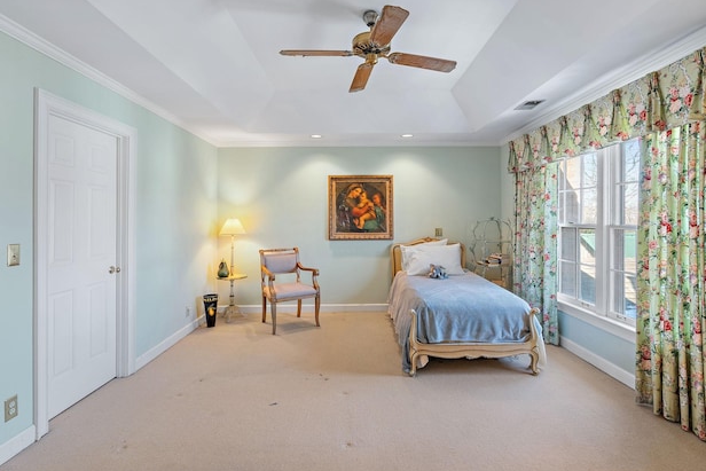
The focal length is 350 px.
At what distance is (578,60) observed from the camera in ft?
8.13

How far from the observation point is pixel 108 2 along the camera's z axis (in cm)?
195

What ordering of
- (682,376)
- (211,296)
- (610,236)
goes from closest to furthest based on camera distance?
1. (682,376)
2. (610,236)
3. (211,296)

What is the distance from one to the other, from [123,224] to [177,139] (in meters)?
1.33

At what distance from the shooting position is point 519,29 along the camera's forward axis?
8.82 feet

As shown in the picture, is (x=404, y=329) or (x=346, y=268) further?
(x=346, y=268)

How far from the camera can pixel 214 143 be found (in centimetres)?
505

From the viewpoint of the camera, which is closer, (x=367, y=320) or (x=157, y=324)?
(x=157, y=324)

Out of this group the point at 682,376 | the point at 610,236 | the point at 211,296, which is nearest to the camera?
the point at 682,376

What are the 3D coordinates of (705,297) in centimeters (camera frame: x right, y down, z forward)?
(215, 38, 209)

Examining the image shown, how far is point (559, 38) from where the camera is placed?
96.1 inches

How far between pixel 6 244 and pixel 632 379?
4.51 metres

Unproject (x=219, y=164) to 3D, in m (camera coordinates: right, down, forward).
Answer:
(-1.99, -1.06, 5.20)

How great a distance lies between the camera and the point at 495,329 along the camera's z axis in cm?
310

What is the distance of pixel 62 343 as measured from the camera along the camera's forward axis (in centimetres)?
257

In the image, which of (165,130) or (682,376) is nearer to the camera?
(682,376)

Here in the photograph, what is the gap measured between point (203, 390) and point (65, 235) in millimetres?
1568

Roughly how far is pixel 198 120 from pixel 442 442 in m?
3.98

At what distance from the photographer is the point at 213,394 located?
2785mm

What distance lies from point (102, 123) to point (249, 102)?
1.59 meters

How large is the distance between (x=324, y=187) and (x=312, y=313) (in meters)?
1.89

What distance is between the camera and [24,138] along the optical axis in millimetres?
2165

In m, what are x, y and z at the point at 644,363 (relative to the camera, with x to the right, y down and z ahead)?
(2.15, 0.95, 2.54)
